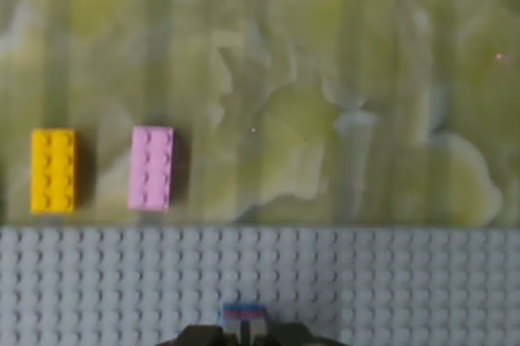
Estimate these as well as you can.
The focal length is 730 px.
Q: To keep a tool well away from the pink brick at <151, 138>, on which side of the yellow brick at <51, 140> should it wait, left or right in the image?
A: Left
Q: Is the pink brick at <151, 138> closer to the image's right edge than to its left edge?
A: No
